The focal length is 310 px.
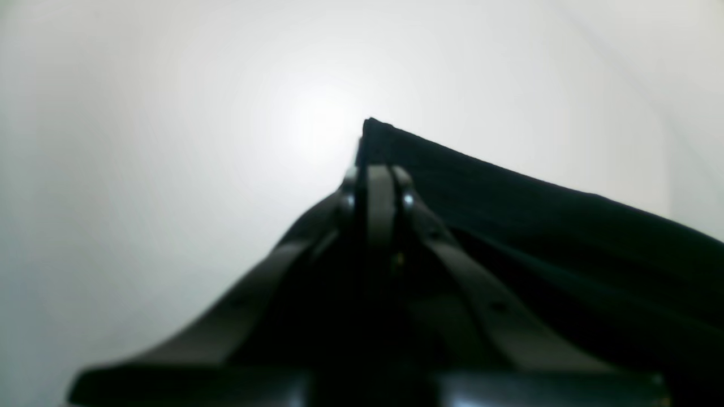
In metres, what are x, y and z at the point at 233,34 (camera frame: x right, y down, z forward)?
(-0.099, -0.127, 0.224)

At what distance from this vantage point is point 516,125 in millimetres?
248

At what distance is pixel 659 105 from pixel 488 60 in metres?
0.172

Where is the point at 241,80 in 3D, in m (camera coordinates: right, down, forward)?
(-0.089, -0.089, 0.217)

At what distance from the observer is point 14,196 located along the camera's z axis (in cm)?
18.6

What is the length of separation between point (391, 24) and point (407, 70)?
0.044m

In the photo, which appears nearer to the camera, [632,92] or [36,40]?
[36,40]

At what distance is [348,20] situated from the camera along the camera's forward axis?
246mm

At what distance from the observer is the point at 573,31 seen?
0.919 ft

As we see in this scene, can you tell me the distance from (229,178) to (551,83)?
0.272m

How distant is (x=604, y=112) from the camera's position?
267 millimetres

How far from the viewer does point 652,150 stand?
0.877 feet

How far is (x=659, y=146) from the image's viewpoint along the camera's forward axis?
26.9cm

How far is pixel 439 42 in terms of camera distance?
0.827 feet

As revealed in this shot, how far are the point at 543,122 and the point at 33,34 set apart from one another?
372 millimetres

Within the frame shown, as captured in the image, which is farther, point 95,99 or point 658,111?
point 658,111

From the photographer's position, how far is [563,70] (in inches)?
10.58

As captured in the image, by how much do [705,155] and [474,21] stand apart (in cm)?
24.5

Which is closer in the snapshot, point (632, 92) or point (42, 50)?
point (42, 50)

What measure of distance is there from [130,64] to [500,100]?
0.894ft

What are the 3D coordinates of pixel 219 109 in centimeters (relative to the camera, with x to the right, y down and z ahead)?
(-10.1, -6.6, 20.9)
